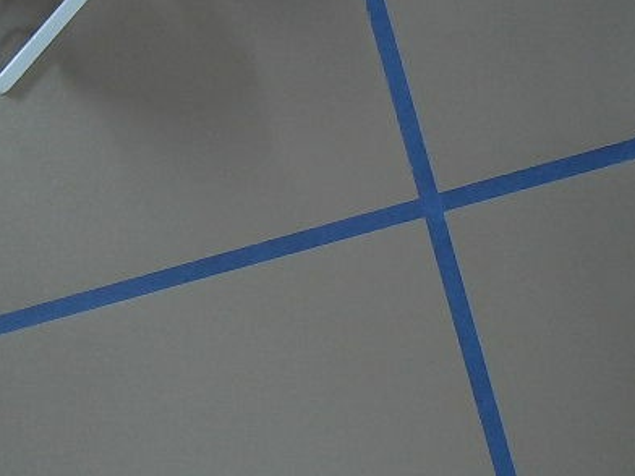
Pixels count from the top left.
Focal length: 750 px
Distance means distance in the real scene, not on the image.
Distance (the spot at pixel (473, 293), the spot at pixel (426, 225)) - 1.7 in
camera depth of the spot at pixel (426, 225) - 15.0 in
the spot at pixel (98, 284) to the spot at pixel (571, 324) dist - 9.7 in
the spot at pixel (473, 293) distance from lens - 14.9 in
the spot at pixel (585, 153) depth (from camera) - 14.6 in
